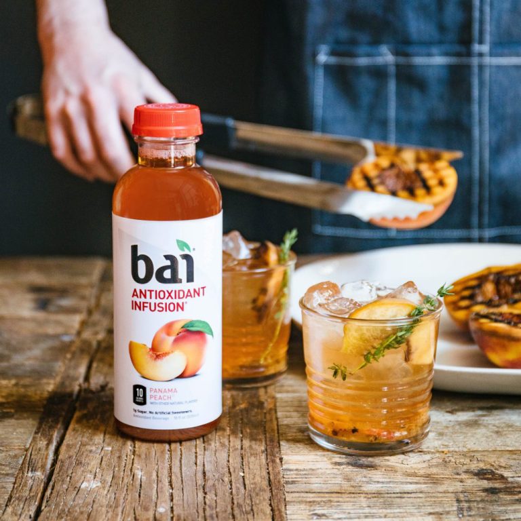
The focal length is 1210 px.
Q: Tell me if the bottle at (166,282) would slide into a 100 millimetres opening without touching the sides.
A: yes
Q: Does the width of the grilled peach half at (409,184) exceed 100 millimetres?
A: no
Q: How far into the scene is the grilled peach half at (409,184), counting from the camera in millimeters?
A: 940 millimetres
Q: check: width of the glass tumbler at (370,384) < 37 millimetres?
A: no
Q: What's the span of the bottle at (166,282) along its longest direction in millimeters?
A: 190 millimetres
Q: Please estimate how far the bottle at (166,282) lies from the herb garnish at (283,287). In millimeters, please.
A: 125 millimetres
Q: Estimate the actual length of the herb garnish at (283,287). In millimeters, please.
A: 90 millimetres
